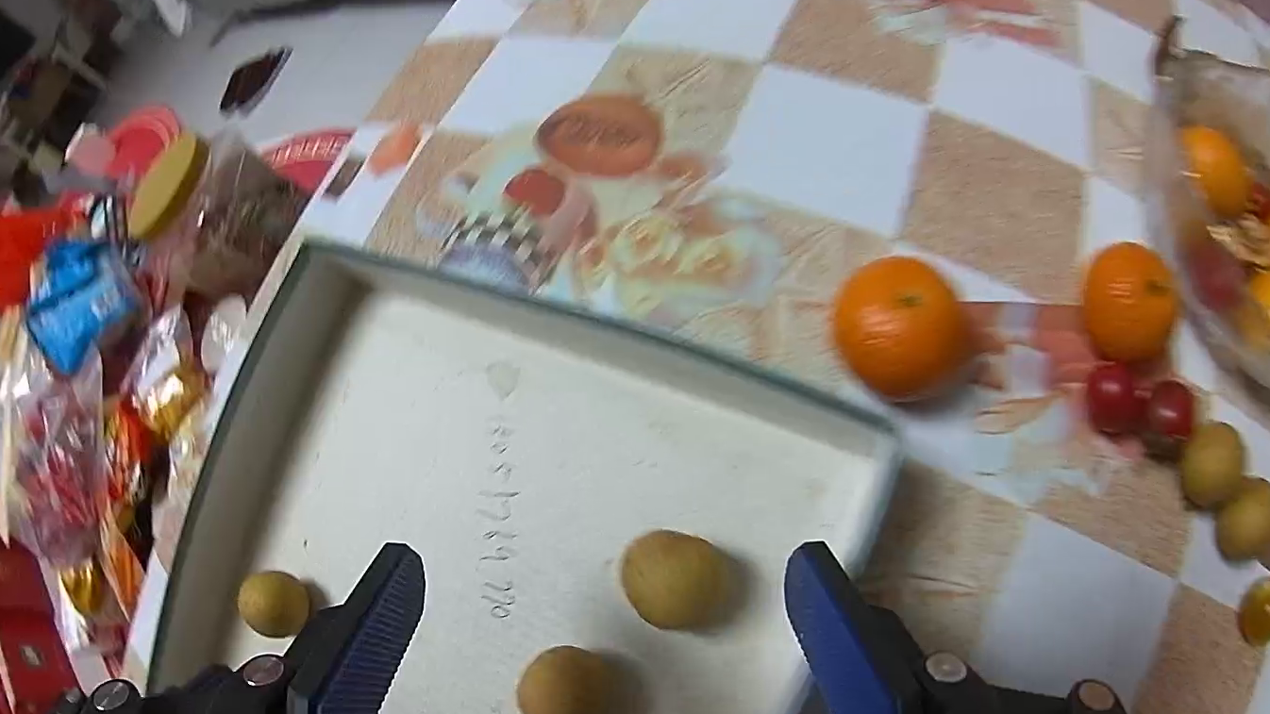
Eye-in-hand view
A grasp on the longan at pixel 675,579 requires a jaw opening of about 0.027 m.
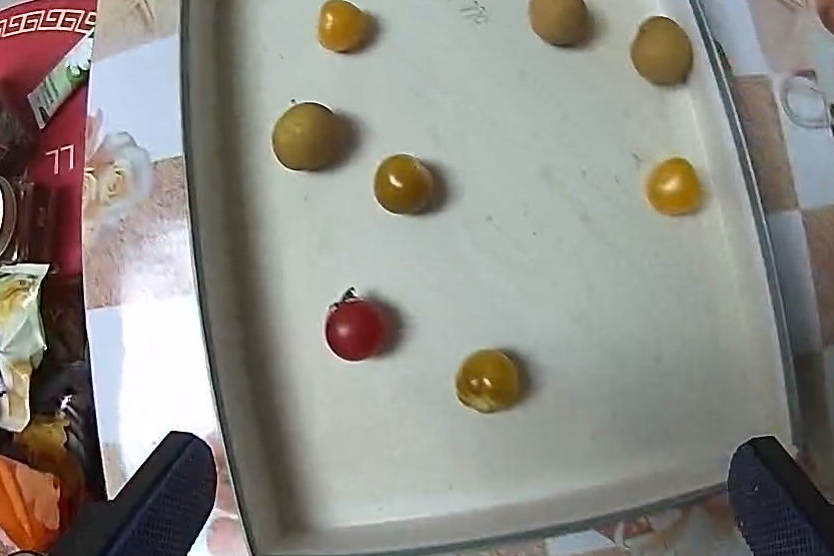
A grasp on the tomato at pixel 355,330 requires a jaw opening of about 0.024 m.
